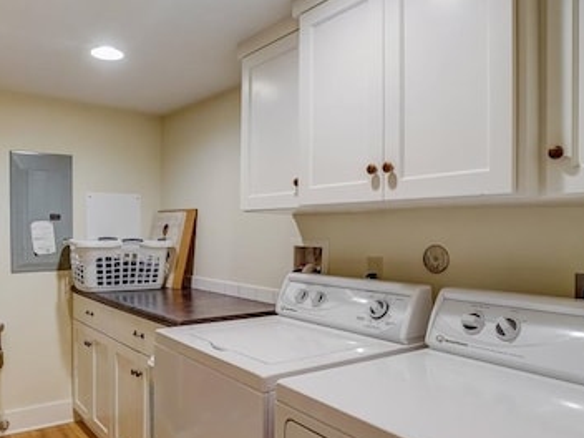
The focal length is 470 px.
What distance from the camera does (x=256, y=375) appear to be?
3.82 ft

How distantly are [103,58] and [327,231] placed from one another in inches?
55.3

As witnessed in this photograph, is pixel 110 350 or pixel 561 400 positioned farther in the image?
pixel 110 350

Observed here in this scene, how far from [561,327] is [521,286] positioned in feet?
0.95

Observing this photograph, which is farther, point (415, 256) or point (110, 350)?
point (110, 350)

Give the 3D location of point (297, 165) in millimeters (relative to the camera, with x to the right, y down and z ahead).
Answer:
(11, -210, 1883)

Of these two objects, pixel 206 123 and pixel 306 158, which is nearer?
pixel 306 158

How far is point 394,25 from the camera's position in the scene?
1489 millimetres

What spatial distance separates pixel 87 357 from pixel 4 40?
1.79 m

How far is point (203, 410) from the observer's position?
1337 mm

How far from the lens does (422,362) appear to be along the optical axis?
1.34 metres

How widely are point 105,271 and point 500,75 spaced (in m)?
2.32

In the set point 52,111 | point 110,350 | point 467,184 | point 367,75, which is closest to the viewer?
point 467,184

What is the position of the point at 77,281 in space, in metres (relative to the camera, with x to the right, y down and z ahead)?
(-1.38, 0.40, 2.81)

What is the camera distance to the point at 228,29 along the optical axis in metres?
2.03

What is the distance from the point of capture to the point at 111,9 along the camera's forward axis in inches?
71.0

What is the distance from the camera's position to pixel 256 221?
2581 mm

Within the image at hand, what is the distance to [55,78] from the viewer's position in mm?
2545

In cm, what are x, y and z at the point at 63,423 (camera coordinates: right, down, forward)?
(-152, 136, 285)

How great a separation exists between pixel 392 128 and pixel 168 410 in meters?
1.17

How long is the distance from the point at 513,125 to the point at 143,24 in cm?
149

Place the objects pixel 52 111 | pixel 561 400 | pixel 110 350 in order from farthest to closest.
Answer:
pixel 52 111, pixel 110 350, pixel 561 400

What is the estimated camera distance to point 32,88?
271cm
